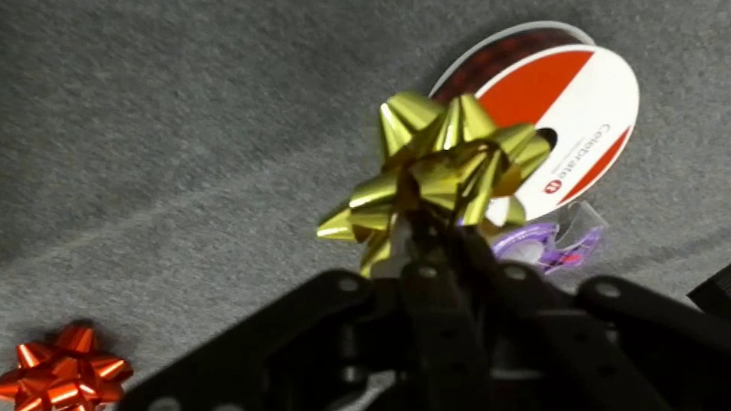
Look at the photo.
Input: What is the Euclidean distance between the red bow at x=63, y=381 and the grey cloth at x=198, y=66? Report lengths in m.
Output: 0.187 m
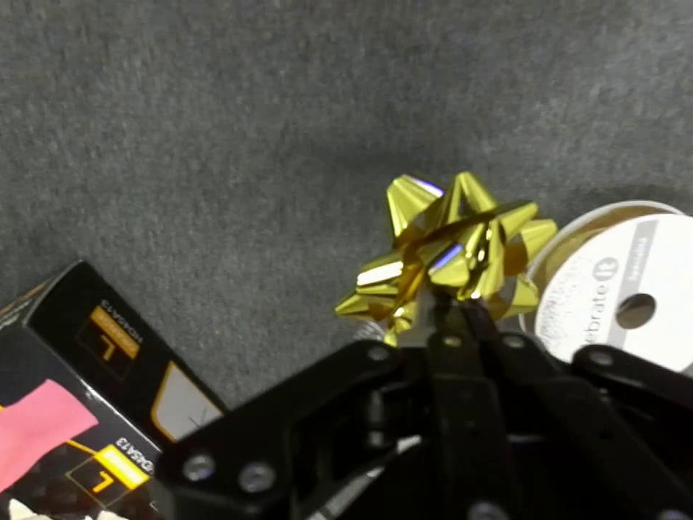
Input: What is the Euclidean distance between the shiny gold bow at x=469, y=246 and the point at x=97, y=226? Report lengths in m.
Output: 0.163 m
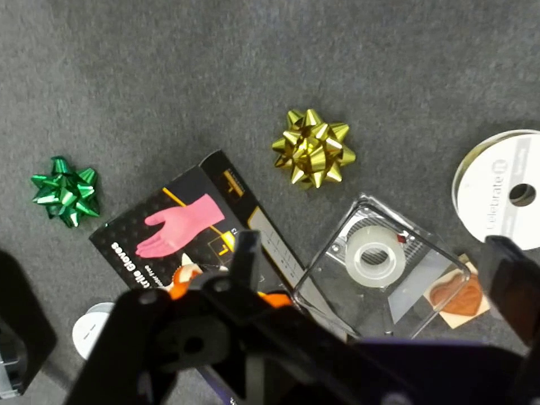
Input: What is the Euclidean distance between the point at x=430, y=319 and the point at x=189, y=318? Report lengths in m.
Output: 0.331 m
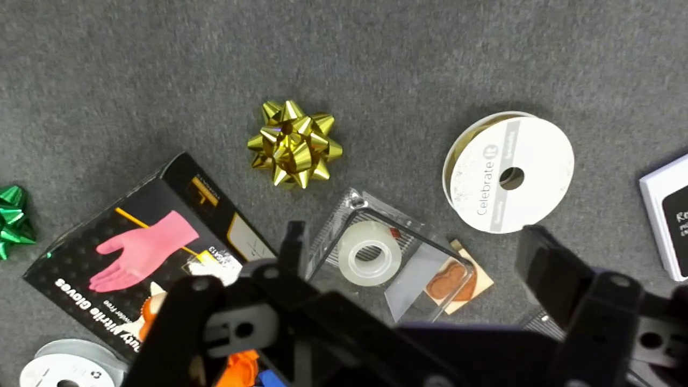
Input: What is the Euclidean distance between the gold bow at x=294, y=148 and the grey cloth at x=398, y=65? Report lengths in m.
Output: 0.097 m
